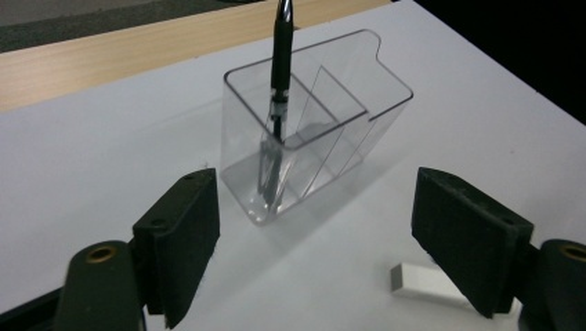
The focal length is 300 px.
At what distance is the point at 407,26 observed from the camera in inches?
17.90

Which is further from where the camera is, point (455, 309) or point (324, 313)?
point (455, 309)

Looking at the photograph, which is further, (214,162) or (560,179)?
(560,179)

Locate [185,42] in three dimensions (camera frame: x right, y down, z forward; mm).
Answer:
(-128, -148, 357)

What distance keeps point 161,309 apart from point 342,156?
0.547ft

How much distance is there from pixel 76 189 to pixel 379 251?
23.1 centimetres

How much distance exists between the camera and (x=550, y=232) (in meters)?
0.293

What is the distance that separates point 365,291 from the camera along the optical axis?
220 mm

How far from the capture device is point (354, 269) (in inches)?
8.93

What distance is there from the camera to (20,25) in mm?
1182

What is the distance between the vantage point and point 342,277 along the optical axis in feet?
0.727

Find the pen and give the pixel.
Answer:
(278, 83)

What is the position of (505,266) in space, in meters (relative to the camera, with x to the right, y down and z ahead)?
(0.048, 0.023, 0.067)

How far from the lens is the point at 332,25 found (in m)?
0.411

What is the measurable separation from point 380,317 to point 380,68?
0.605ft

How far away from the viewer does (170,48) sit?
34.5 cm

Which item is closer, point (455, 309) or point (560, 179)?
point (455, 309)

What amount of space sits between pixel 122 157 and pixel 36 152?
58mm
